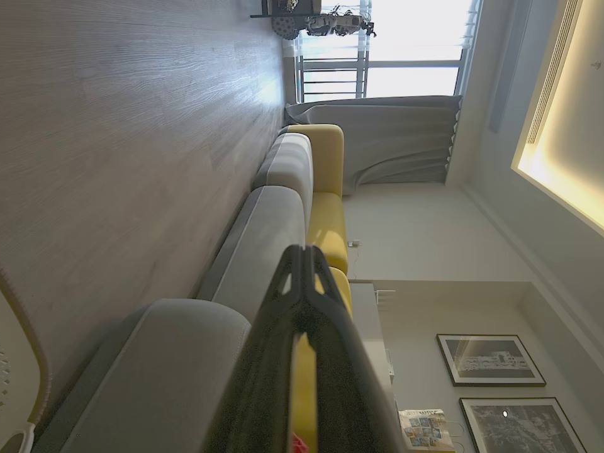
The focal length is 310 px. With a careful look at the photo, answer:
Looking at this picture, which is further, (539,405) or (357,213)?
(357,213)

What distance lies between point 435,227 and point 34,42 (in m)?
3.17

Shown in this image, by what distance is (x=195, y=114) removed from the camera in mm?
1145

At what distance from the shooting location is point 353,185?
12.349 ft

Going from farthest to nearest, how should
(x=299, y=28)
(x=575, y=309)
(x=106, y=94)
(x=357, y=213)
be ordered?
(x=357, y=213), (x=299, y=28), (x=575, y=309), (x=106, y=94)

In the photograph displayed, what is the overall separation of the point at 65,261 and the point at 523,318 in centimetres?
303.0

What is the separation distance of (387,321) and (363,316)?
0.41 metres

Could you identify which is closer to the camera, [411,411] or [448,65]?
[411,411]

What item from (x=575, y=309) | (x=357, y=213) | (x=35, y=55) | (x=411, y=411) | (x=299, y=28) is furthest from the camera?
(x=357, y=213)

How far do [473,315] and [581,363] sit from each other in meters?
0.73

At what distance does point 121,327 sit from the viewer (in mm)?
636

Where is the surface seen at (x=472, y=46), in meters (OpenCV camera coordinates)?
(1.852, -1.953, 3.185)

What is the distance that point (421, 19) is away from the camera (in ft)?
10.26

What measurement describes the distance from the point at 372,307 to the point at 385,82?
2.66m

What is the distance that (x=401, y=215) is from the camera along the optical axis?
3267 mm

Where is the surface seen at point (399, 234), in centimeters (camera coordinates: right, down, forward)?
(93.7, 7.4, 294.6)

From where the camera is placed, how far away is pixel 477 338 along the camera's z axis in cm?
228.8

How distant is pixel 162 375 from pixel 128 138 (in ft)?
1.83

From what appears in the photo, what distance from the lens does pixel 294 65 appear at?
332.6 cm

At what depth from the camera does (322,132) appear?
2891 millimetres

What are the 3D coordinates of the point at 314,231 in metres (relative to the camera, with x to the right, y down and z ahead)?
(0.093, 0.035, 2.378)

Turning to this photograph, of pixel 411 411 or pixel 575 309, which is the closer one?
pixel 411 411

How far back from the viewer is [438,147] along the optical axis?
3.70 meters
